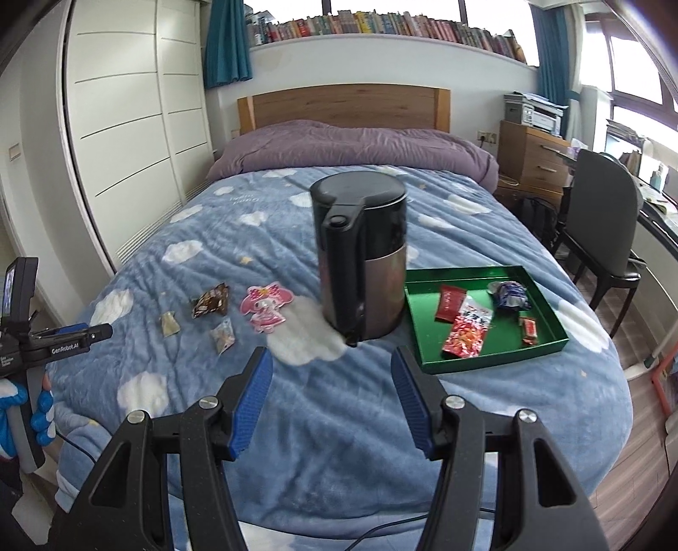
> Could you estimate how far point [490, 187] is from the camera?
approx. 117.6cm
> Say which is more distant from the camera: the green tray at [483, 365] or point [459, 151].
point [459, 151]
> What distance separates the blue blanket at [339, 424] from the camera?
approx. 29.7cm
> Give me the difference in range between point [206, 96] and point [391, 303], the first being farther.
approx. 110.6cm
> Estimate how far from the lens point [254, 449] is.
approx. 27.7cm
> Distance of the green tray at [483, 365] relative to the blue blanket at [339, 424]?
approx. 23.2cm
